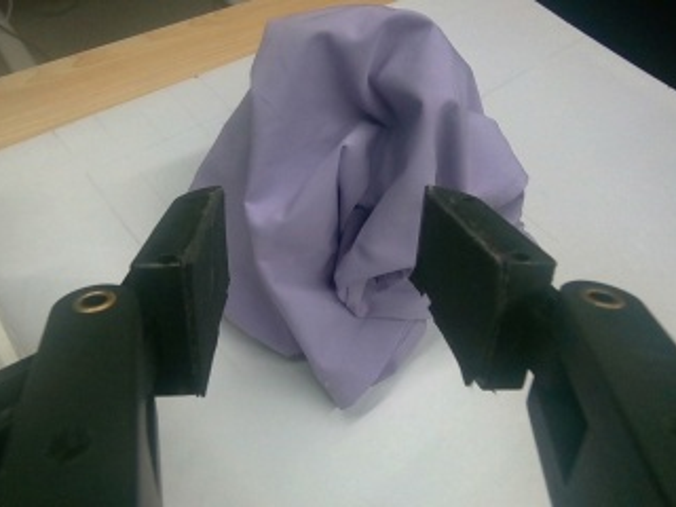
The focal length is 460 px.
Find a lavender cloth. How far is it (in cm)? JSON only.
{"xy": [358, 125], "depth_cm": 21.7}
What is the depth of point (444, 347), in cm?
27.4
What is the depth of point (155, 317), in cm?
8.1
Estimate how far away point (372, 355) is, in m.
0.24
